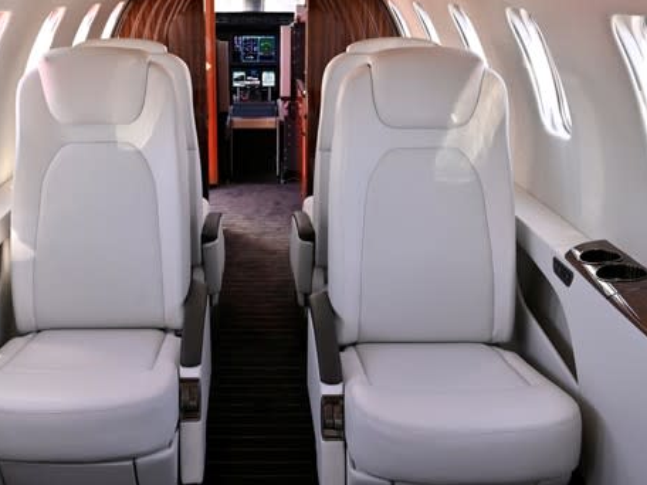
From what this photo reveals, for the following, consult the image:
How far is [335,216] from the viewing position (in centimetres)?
311

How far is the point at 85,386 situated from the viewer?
2.69 metres

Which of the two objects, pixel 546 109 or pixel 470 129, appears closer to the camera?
pixel 470 129

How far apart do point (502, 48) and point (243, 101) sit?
6968mm

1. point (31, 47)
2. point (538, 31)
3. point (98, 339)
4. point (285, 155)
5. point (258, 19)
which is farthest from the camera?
point (258, 19)

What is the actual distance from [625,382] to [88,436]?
1.71 m

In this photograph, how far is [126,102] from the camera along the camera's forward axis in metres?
3.06

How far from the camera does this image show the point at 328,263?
3562 millimetres

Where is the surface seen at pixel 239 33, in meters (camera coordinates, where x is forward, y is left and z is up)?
(12.51, 1.30, 3.23)

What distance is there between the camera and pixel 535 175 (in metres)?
4.71

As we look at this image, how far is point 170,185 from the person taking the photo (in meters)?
3.11

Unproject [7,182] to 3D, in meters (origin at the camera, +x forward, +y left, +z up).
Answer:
(4.85, 1.92, 0.36)

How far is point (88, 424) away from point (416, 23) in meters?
5.65

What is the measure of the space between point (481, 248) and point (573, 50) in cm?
103

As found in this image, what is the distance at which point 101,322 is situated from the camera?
3.22 meters

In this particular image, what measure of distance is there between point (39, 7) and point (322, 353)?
3.00 meters

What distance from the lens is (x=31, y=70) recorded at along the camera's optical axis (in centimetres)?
308

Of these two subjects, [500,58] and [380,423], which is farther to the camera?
[500,58]

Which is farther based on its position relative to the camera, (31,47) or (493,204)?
(31,47)

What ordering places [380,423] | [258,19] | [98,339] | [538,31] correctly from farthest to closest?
[258,19] > [538,31] > [98,339] > [380,423]

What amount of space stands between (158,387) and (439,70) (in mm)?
1522

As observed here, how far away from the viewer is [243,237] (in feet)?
22.6

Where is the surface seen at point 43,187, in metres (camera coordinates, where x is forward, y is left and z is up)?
(3.09, 1.08, 0.21)
